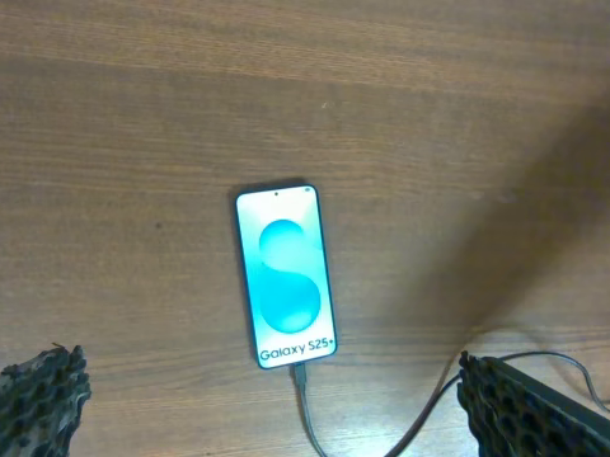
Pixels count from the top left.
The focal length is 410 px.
Operator: Estimate the distance between the camera and point (x=54, y=154).
Robot: 31.8 cm.
Operator: How far does the camera sit from point (x=224, y=142)?
Robot: 35.8 cm.
Operator: What's the spatial distance between point (x=67, y=137) and point (x=69, y=34)?
Robot: 8.3 cm.
Operator: closer to camera: point (x=122, y=273) or point (x=375, y=199)?
Robot: Point (x=122, y=273).
Operator: Estimate the distance between the camera and point (x=69, y=34).
Robot: 32.0 cm.
Operator: How far into the scene is point (x=196, y=271), counting from the camera?
Robot: 35.3 cm.
Operator: From where this photo was taken, how far away is point (x=67, y=137)?
Robot: 32.1 cm.
